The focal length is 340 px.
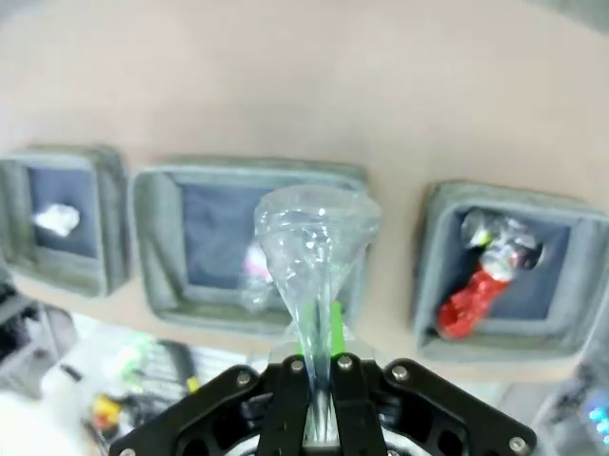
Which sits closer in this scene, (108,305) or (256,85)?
(256,85)

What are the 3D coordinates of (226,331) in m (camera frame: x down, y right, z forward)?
(0.125, -0.102, 0.450)

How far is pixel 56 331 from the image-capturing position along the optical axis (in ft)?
6.09

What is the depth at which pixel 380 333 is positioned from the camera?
502 millimetres

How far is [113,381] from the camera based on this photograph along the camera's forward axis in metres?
0.69

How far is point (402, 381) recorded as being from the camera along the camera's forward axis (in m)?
0.10

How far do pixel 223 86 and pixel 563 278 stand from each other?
56.5cm

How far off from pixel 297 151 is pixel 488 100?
0.845 ft

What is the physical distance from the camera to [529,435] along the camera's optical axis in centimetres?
6.9

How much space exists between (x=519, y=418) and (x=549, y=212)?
185.8 centimetres

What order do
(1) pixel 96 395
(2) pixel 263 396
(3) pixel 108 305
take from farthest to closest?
(1) pixel 96 395 → (3) pixel 108 305 → (2) pixel 263 396

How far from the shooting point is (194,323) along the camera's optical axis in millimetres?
456

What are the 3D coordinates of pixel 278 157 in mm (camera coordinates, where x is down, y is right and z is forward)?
(-103, -32, 439)

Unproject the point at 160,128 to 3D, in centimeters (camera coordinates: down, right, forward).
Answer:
(-15.3, -20.1, 44.7)

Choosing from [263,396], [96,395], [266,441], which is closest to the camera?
[266,441]

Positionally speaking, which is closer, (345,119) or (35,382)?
(345,119)

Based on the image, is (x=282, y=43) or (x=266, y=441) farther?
(x=282, y=43)

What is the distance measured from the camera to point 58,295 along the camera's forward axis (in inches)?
22.81

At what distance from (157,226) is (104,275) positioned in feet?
0.36

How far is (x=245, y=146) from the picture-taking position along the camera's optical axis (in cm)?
44.1

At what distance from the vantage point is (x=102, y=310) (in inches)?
22.45

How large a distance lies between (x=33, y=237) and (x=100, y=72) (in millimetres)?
352

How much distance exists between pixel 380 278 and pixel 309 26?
34.8cm
